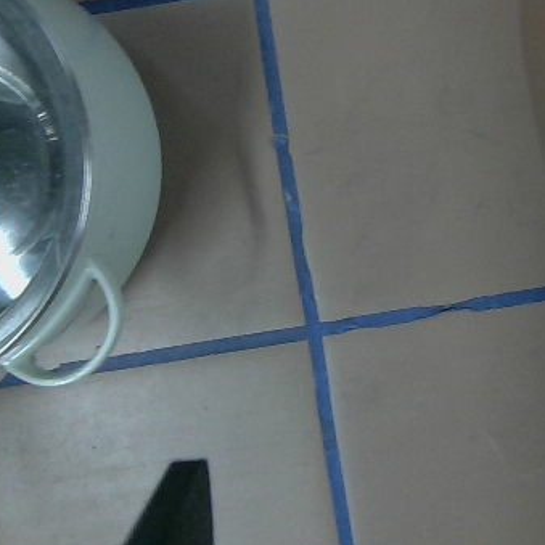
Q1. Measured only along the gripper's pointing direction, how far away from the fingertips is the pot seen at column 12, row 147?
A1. 30.9 centimetres

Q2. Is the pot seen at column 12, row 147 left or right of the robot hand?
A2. left

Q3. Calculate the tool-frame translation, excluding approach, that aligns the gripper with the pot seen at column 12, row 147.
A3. left by 24.0 centimetres; up by 6.5 centimetres

